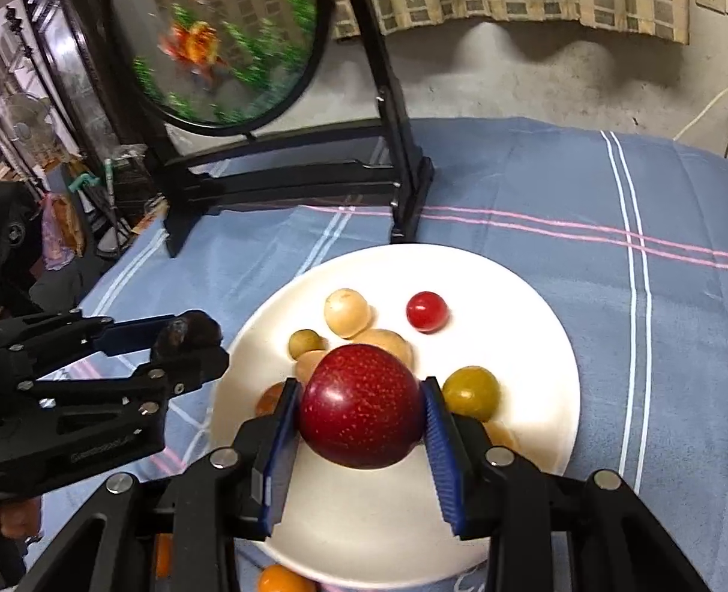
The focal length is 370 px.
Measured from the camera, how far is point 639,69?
56.1 cm

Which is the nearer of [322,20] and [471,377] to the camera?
[471,377]

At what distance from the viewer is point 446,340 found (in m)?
0.27

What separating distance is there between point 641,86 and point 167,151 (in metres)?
1.01

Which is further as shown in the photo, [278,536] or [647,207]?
[647,207]

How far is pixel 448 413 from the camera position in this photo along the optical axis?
0.10m

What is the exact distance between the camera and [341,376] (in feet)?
0.33

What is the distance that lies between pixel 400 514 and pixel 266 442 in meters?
0.16

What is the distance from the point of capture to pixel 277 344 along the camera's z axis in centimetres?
30.2

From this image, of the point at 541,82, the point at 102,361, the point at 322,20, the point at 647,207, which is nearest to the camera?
the point at 322,20

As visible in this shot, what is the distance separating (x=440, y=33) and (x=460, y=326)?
837 millimetres

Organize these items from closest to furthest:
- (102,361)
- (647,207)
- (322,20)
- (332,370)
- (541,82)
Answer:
(332,370) → (322,20) → (647,207) → (102,361) → (541,82)

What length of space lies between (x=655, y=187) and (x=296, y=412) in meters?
0.39

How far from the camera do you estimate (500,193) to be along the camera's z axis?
348 millimetres

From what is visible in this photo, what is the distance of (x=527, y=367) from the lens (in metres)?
0.23

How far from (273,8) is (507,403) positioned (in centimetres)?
36.8

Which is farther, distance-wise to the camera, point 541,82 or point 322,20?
point 541,82

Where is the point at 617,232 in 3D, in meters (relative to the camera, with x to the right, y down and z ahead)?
(0.225, -0.057, 0.269)

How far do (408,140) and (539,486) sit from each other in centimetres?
33.2

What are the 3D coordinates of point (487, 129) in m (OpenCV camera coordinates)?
(0.164, -0.221, 0.435)

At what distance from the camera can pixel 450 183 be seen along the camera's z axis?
387 millimetres

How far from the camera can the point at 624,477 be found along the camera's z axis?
0.538 ft

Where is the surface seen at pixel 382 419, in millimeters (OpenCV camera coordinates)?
(5, 34, 97)
